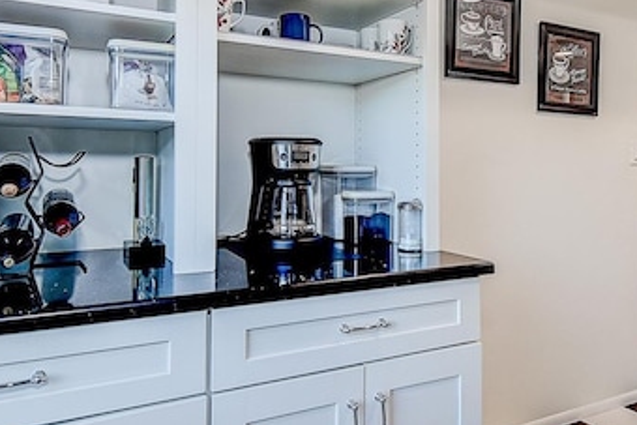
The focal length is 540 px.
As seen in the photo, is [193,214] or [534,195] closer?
[193,214]

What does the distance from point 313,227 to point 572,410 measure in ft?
5.62

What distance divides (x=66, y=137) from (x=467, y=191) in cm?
146

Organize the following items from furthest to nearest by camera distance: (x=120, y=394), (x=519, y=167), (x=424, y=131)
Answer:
1. (x=519, y=167)
2. (x=424, y=131)
3. (x=120, y=394)

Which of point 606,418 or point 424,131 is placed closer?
point 424,131

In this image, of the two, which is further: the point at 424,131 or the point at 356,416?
the point at 424,131

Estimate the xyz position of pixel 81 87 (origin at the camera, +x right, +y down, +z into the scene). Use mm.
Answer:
(-678, -366, 1546)

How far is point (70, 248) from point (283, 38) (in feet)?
2.77

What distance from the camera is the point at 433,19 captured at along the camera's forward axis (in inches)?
59.7

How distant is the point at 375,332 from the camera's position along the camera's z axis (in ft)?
4.21

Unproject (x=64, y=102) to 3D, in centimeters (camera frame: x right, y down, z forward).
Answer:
(-61, -27, 131)

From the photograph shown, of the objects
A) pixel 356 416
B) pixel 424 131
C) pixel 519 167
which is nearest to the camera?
pixel 356 416

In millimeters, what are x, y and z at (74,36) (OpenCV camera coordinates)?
(-654, -477, 1433)

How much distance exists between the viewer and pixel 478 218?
2.20m

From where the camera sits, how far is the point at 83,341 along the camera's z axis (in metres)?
1.01

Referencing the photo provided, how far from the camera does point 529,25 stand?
7.34 feet

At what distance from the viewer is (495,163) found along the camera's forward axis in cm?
222

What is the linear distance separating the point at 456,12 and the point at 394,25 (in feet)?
2.03

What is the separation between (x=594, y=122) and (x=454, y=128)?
84cm

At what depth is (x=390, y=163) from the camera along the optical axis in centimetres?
171

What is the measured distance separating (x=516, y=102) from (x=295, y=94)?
1007 mm

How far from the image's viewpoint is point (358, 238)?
168cm

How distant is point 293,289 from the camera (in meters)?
1.16
